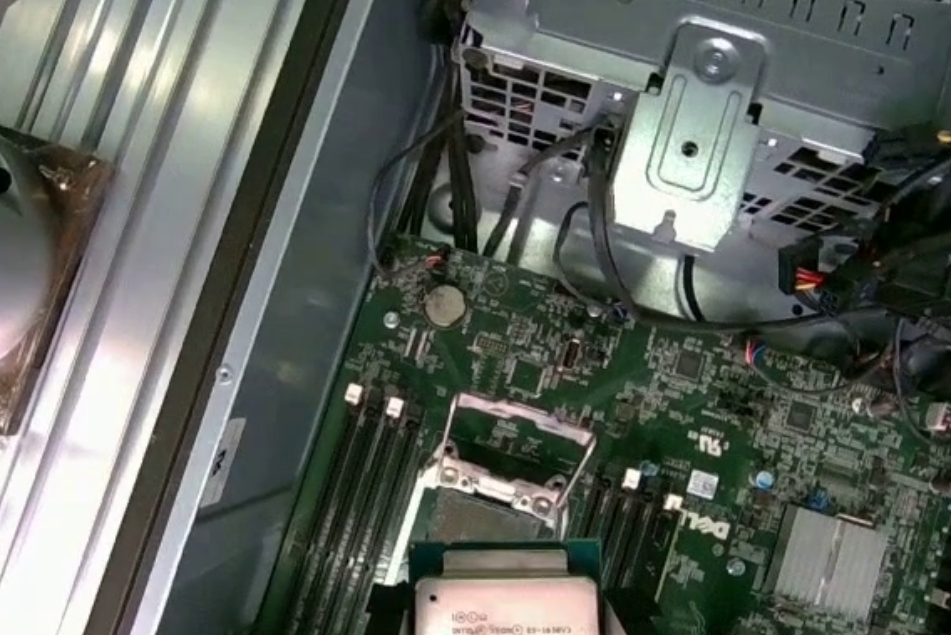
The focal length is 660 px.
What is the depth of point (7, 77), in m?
0.37
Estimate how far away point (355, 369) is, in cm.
33.0
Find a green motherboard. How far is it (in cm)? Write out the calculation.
Pixel: (719, 476)
Endpoints: (316, 442), (941, 609)
Size in pixels = √((941 − 316)² + (609 − 442)²) = 647 px
Actual size ≈ 30.8 cm
Distance from the camera = focal length × actual size / size in pixels = 660 × 30.8 / 647 = 31.4 cm
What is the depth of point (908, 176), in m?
0.24
